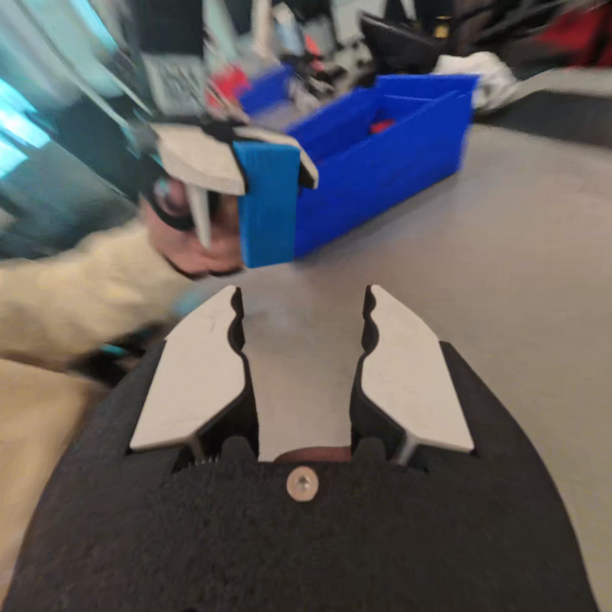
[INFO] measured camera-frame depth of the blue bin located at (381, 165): 307 mm.
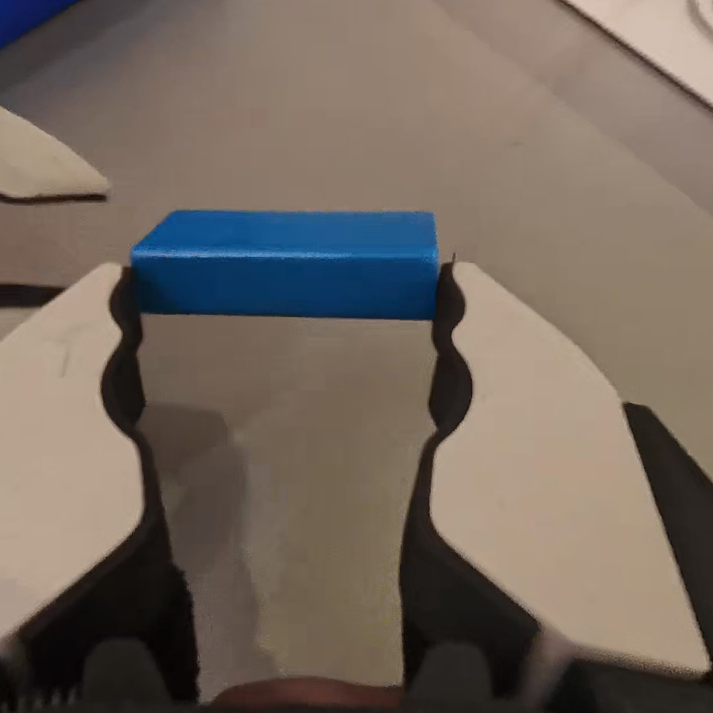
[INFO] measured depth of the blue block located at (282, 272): 122 mm.
